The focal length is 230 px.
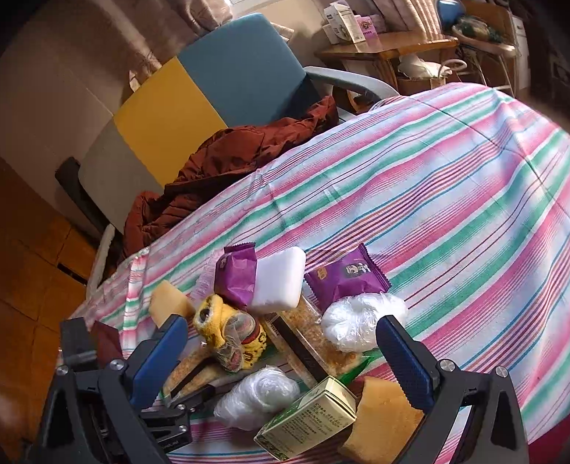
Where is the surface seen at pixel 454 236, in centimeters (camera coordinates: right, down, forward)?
(16.3, 0.1, 17.2)

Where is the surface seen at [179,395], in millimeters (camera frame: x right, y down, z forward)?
(-111, 169, 171)

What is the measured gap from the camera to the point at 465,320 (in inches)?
5.03

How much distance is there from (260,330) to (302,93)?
853mm

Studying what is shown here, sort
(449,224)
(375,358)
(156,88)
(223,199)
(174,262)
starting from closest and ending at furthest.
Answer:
1. (375,358)
2. (449,224)
3. (174,262)
4. (223,199)
5. (156,88)

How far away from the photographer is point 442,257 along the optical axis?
0.552ft

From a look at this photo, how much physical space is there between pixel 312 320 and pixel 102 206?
1153 millimetres

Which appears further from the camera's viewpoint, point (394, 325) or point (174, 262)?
point (174, 262)

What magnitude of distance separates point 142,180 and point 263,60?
2.275ft

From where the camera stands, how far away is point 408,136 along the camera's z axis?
274 millimetres

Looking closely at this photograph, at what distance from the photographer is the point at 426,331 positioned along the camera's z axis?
0.465ft

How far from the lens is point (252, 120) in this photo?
30.99 inches

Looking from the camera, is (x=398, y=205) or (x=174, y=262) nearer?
(x=398, y=205)

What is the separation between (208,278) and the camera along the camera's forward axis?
0.783ft

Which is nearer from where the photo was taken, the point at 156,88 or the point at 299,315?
the point at 299,315

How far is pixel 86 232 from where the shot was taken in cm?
112.0

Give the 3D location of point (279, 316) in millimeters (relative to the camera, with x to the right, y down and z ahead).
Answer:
(-5, 75, 192)

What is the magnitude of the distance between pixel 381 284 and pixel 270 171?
0.871 ft

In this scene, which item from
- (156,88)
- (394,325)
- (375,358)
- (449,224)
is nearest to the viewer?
(394,325)

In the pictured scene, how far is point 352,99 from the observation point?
1.05 metres

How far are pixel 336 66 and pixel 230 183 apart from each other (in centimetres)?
96.7

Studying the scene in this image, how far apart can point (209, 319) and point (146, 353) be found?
103mm

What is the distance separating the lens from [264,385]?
14.2 cm
